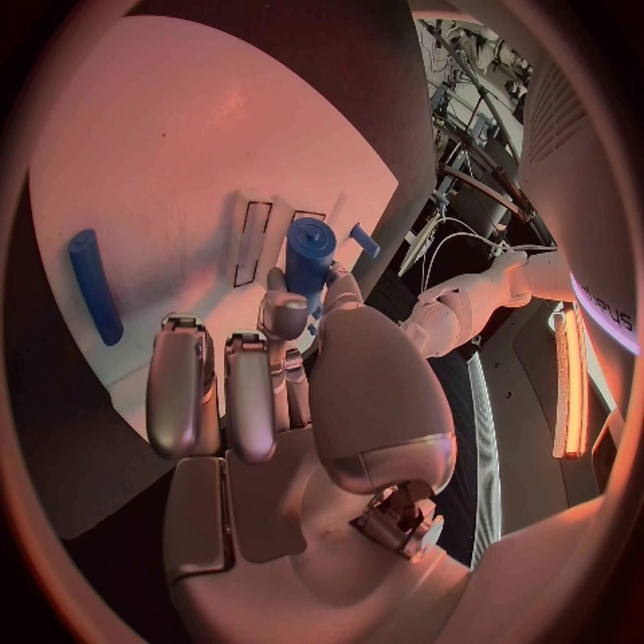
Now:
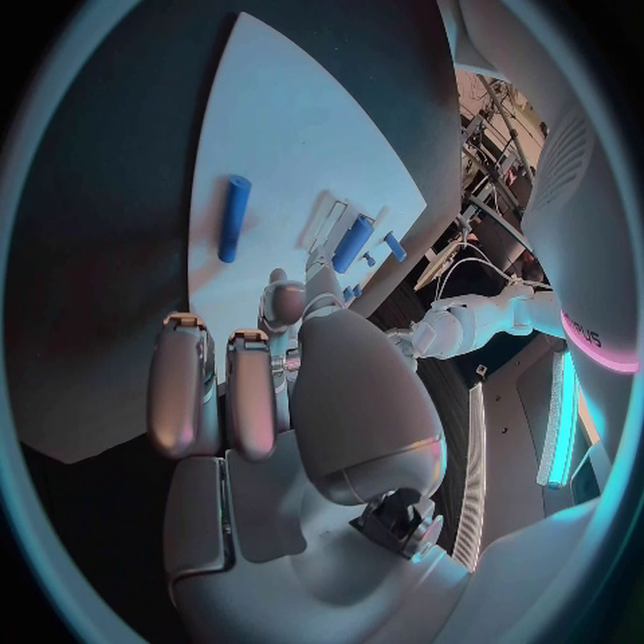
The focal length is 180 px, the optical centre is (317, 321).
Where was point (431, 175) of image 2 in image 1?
[398, 143]
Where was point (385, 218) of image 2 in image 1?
[344, 208]
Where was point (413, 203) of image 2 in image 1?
[382, 183]
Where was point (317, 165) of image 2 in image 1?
[204, 160]
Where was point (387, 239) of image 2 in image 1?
[353, 234]
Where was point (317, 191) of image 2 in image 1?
[222, 196]
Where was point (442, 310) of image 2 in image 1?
[431, 302]
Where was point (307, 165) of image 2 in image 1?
[187, 166]
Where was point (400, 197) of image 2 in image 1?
[362, 178]
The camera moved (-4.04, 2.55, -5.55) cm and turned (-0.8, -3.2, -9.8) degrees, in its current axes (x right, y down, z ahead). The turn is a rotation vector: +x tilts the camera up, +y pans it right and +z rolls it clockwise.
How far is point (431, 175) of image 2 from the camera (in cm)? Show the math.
Same point in image 1: (398, 143)
Lens distortion: too large to triangulate
Depth ≈ 22.8 cm
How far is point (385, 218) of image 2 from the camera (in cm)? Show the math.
Same point in image 1: (344, 208)
Lens distortion: too large to triangulate
Depth ≈ 24.2 cm
